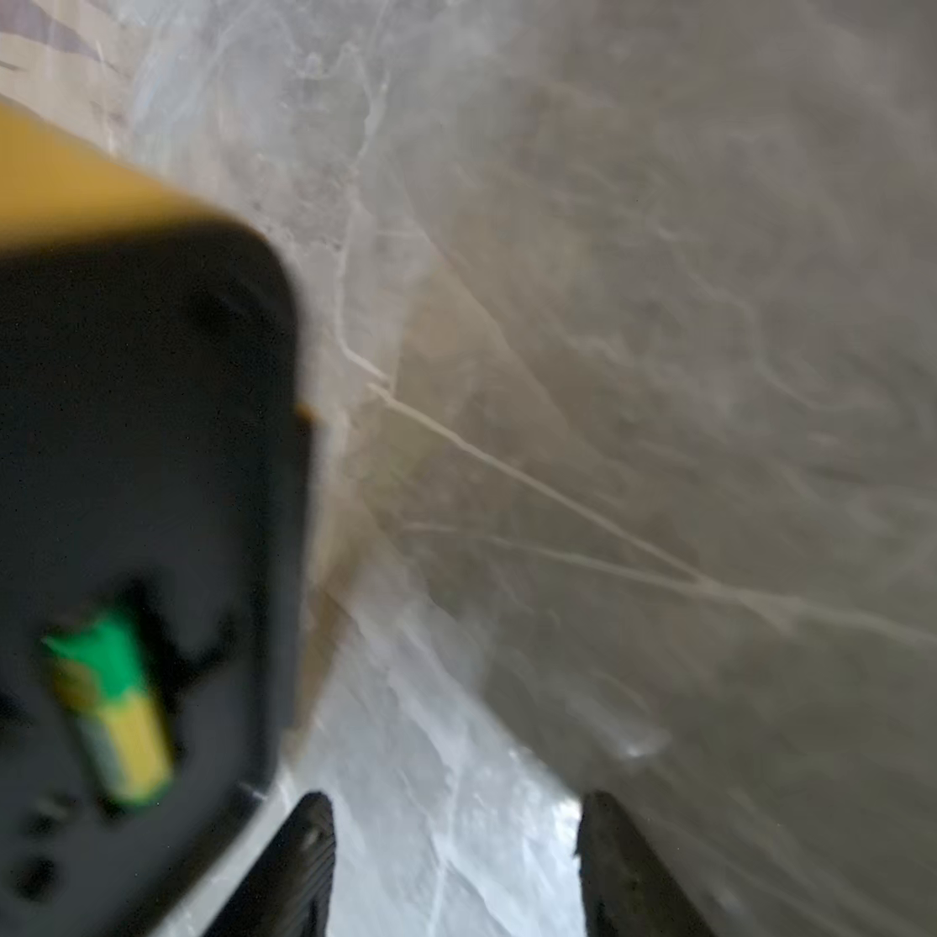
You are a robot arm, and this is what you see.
Operator: What lateral offset do the fingertips have to make up to be aligned with the green battery at pixel (x=96, y=656)?
(A) 50mm left
(B) 50mm right
Robot: (A) 50mm left
Operator: The green battery at pixel (x=96, y=656) relative to the end effector axis, up/down, as seen from the wrist camera?
(A) 35mm down
(B) 35mm up
Robot: (B) 35mm up
